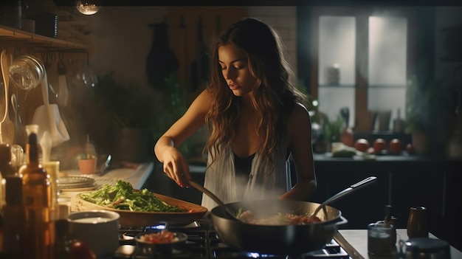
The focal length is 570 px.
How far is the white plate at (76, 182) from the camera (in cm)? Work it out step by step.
Edges: (57, 182), (95, 181)
True size ≈ 17.4 cm
Size in the image = √((95 - 57)² + (182 - 181)²) = 38 px
Distance from the camera = focal length × true size / size in the image = 570 × 17.4 / 38 = 261.0 cm
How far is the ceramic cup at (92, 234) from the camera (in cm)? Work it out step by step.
Edges: (69, 233), (118, 233)
True size ≈ 12.0 cm
Size in the image = 118 - 69 = 49 px
Distance from the camera = focal length × true size / size in the image = 570 × 12.0 / 49 = 139.6 cm
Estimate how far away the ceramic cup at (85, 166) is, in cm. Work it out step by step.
Edges: (78, 166), (96, 166)
True size ≈ 9.8 cm
Size in the image = 96 - 78 = 18 px
Distance from the camera = focal length × true size / size in the image = 570 × 9.8 / 18 = 310.3 cm
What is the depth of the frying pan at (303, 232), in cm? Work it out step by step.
Edges: (210, 212), (376, 180)
True size ≈ 39.3 cm
Size in the image = √((376 - 210)² + (212 - 180)²) = 169 px
Distance from the camera = focal length × true size / size in the image = 570 × 39.3 / 169 = 132.6 cm
